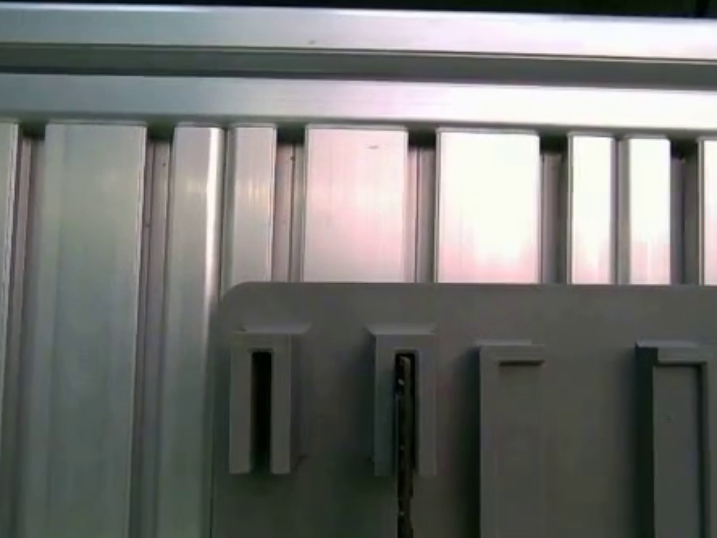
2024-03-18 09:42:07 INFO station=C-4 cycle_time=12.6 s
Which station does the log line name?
C-4
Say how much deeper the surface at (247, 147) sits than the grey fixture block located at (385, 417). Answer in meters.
roughly 0.026 meters
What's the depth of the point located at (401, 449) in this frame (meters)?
roughly 0.159 meters
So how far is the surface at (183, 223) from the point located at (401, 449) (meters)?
roughly 0.091 meters
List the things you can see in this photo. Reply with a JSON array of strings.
["ribbed silver metal surface", "horizontal metal rails", "grey board with a rounded corner", "raised grey slotted holders", "thin dark strip in one slot"]
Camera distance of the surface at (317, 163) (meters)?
roughly 0.192 meters
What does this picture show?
A flat grey board with raised, slotted holders sits in front of a shiny, grooved metal surface, with a thin dark strip standing in one of the slots.
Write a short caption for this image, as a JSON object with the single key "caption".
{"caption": "Grey slotted fixture against a ribbed metal surface"}
